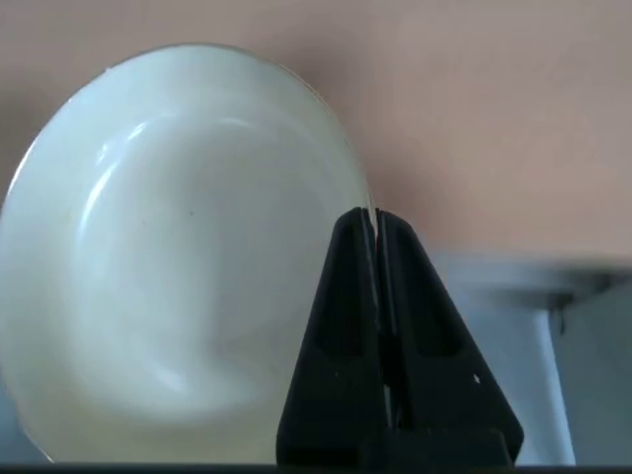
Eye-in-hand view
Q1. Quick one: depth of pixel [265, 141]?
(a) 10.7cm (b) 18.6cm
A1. b

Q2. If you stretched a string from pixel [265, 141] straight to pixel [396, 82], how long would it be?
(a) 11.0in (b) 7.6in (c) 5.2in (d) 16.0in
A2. c

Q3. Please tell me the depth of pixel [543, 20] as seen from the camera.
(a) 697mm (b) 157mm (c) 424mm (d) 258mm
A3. d

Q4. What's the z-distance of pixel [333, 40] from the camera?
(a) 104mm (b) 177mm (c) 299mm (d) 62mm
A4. c

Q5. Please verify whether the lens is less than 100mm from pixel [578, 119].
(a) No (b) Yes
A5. a

